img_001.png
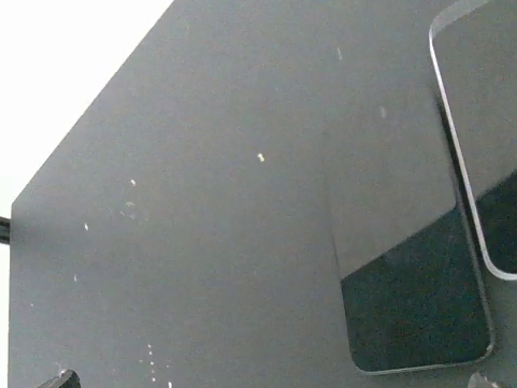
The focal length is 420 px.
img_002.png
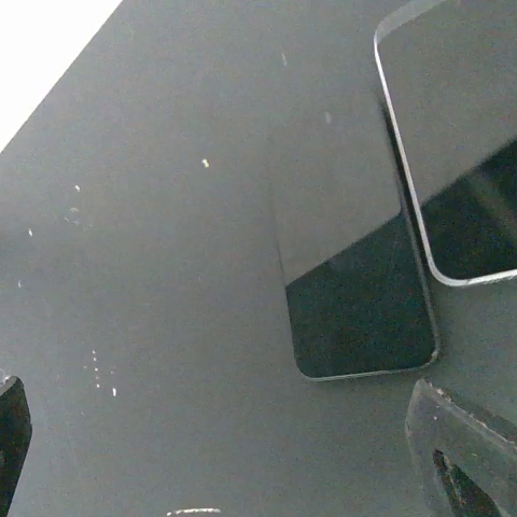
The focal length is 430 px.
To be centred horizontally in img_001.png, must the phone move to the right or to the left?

Left

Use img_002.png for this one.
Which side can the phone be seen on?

Right

